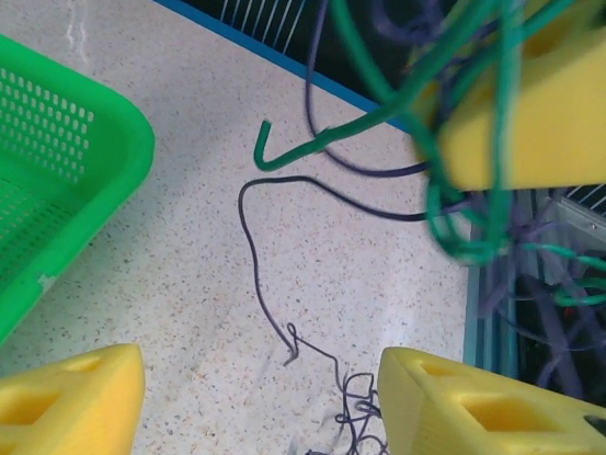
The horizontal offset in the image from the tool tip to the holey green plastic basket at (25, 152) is 19.3 cm left.
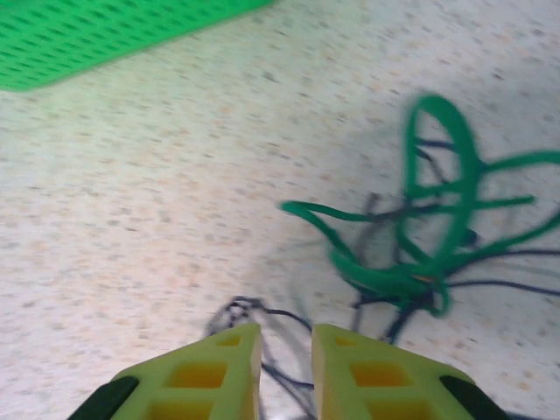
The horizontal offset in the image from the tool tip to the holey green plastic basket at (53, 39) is 10.4 cm left.
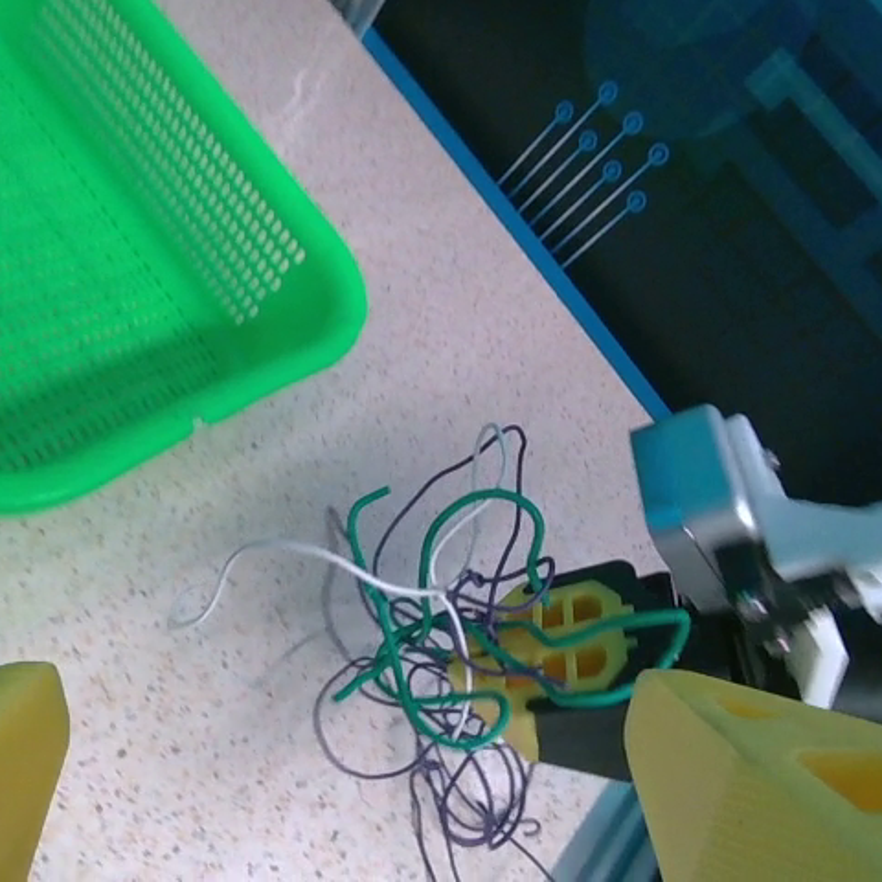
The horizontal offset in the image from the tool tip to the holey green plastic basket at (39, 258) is 17.7 cm left.
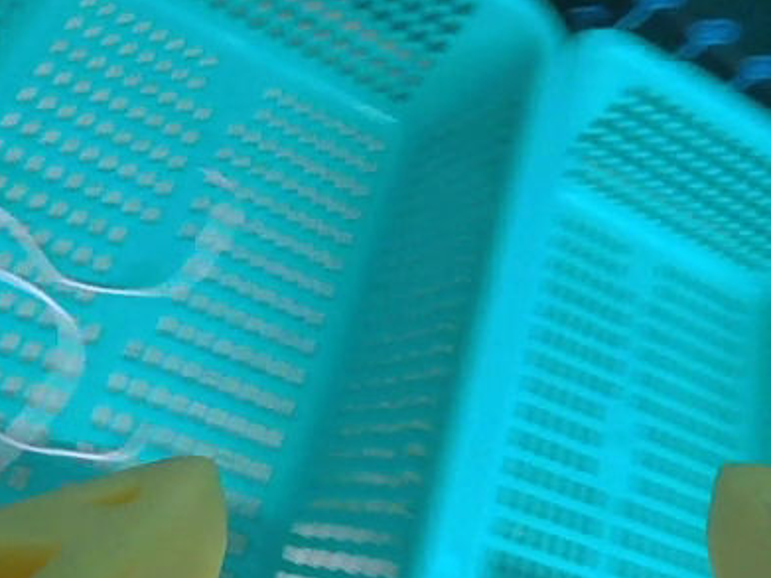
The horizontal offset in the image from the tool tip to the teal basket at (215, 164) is 12.5 cm left.
